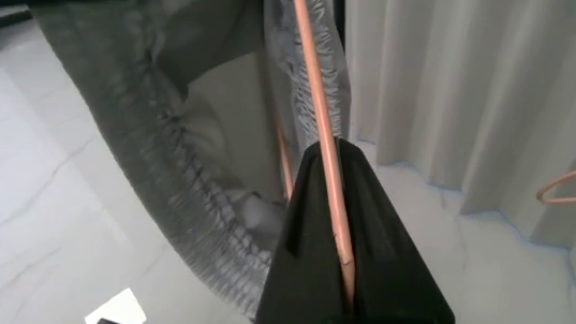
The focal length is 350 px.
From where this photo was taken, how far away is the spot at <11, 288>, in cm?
Depth: 131.2 cm.
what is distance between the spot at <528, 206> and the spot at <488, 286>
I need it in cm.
Just about 30.8 cm.
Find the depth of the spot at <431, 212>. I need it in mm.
Approximately 1347 mm.
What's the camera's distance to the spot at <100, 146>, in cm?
Maybe 190.0 cm.
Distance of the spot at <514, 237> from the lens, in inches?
Approximately 48.1 in.
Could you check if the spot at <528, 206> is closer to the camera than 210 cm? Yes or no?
yes
